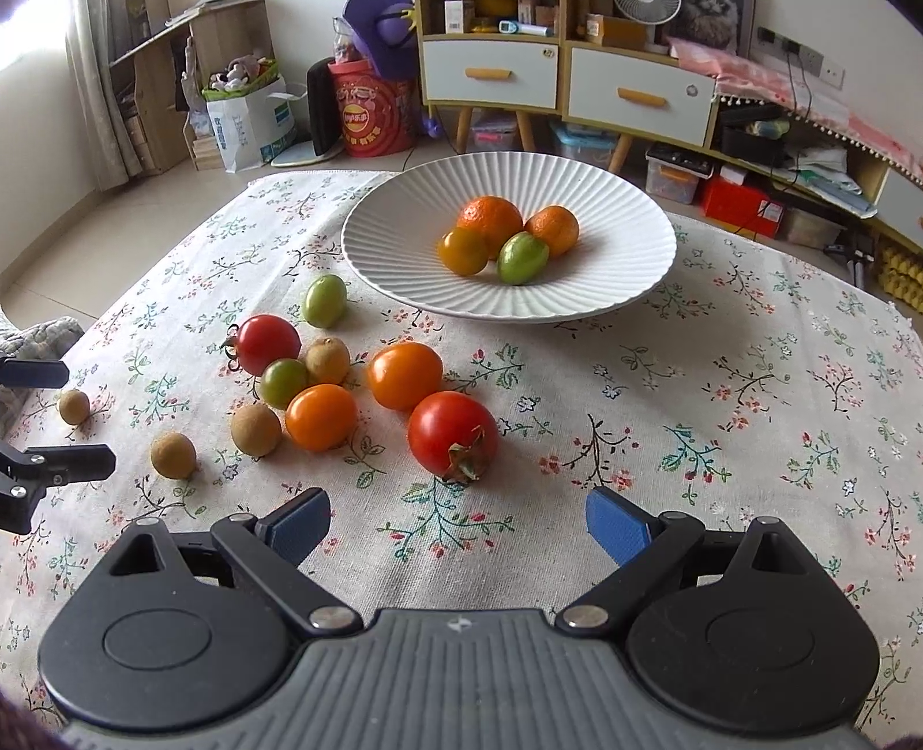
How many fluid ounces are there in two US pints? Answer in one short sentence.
There are 32 US fluid ounces in two US pints.
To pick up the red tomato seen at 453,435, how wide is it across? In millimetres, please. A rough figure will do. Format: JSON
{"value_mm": 38}
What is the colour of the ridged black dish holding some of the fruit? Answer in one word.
White
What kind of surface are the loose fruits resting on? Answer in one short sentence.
They are resting on a table covered with a white floral cloth.
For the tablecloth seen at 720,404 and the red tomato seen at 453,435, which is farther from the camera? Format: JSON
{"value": "tablecloth"}
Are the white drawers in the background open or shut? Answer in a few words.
They are shut.
